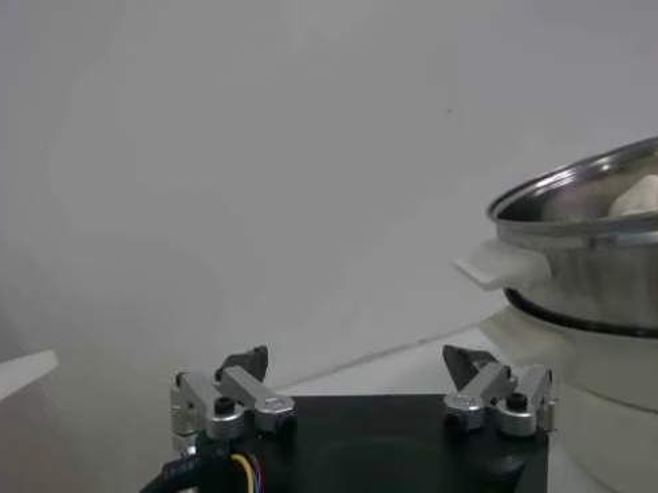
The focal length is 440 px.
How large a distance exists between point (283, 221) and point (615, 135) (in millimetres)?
498

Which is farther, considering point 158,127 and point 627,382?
point 158,127

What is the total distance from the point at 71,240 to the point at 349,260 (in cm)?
41.8

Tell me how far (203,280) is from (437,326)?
1.213 ft

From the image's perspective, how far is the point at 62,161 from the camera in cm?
63.7

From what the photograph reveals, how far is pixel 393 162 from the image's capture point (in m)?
0.638

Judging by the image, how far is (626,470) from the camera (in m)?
0.292

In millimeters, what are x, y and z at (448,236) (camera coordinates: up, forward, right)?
(15, 659, 179)

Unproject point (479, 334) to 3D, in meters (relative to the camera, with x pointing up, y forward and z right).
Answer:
(-0.131, 0.653, 0.224)

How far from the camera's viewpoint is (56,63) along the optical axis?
2.000 ft

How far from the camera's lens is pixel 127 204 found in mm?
650

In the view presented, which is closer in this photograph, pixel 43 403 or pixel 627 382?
pixel 627 382

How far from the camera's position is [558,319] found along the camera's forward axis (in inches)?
11.71

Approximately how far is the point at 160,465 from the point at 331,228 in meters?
0.497

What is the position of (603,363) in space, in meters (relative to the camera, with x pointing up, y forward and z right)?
(-0.075, 0.277, 0.176)

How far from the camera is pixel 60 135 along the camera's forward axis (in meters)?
0.629

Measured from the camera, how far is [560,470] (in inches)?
14.07

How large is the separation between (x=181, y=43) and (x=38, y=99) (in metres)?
0.219

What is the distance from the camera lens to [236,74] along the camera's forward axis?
0.614 m

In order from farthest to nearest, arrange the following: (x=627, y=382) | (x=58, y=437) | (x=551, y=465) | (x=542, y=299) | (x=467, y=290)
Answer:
(x=58, y=437) → (x=467, y=290) → (x=551, y=465) → (x=542, y=299) → (x=627, y=382)

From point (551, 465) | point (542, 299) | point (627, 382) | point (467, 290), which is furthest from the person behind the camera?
point (467, 290)

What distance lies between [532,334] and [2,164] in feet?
2.371

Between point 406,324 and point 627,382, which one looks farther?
point 406,324
